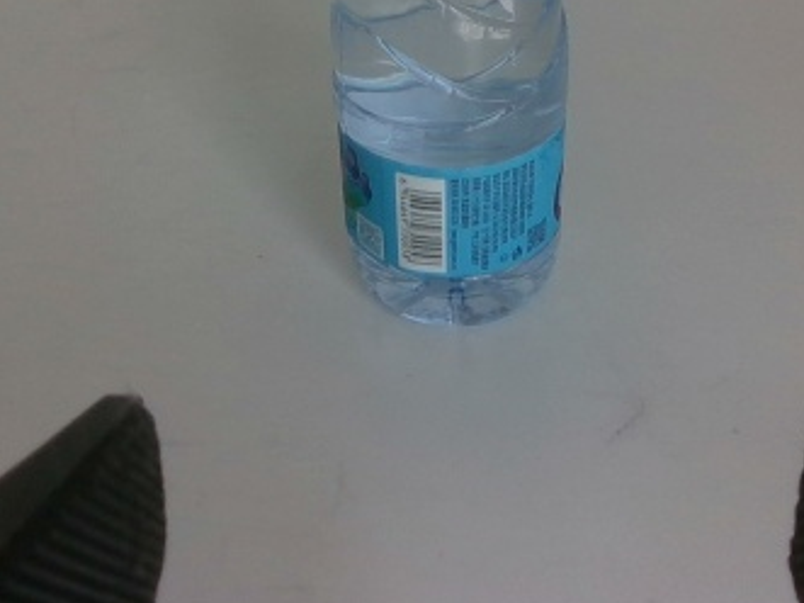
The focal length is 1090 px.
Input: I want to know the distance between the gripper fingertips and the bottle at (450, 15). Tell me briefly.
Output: From the end effector fingertips to the bottle at (450, 15) it is 16.4 centimetres.
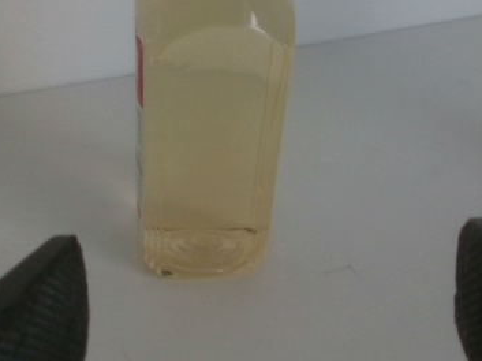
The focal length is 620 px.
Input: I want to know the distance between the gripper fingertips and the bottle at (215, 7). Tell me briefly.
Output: From the end effector fingertips to the bottle at (215, 7) it is 13.4 centimetres.
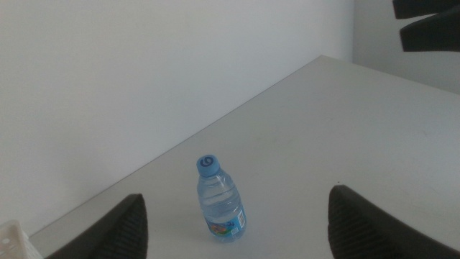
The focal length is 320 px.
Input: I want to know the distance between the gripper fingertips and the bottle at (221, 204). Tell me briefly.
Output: From the end effector fingertips to the bottle at (221, 204) it is 36.8 centimetres.
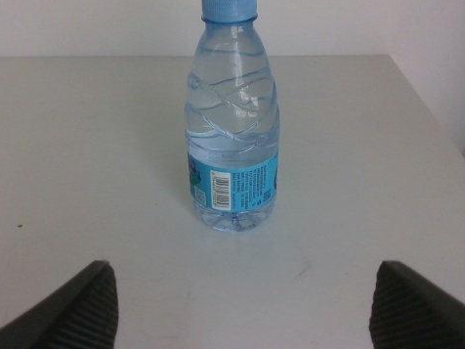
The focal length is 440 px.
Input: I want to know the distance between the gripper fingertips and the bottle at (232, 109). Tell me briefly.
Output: From the end effector fingertips to the bottle at (232, 109) it is 16.5 centimetres.
